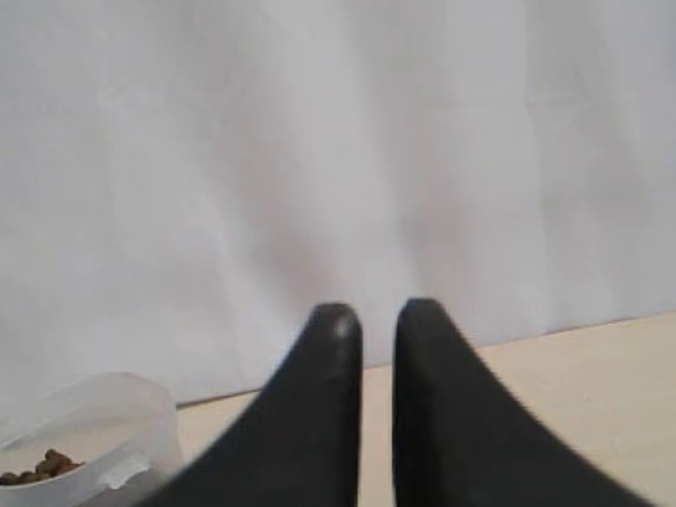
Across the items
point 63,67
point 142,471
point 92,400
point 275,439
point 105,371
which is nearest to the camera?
point 275,439

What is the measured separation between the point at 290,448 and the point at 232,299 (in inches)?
26.37

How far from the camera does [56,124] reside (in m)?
0.681

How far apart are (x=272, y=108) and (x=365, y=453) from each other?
0.879 feet

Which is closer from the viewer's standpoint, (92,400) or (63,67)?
(92,400)

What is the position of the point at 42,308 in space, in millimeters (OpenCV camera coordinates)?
(-240, 43, 732)

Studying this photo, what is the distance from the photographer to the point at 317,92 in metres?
0.687

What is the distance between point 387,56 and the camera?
0.681m

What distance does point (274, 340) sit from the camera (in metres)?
0.761

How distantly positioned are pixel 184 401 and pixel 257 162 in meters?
0.219

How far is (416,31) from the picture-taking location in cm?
67.5

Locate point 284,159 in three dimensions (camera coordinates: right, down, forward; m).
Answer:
(-0.043, -0.075, 0.705)

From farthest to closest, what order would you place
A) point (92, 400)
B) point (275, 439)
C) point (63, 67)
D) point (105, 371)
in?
point (105, 371) > point (63, 67) > point (92, 400) > point (275, 439)

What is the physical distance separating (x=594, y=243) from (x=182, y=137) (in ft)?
1.158

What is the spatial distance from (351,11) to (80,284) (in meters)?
0.310

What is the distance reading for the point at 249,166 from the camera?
0.705 metres

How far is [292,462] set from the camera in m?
0.078

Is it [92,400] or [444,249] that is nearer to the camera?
[92,400]

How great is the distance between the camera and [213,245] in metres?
0.726

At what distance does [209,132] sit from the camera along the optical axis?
27.28 inches

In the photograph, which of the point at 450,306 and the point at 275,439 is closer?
the point at 275,439

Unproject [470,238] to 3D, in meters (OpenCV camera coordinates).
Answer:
(0.110, -0.013, 0.740)
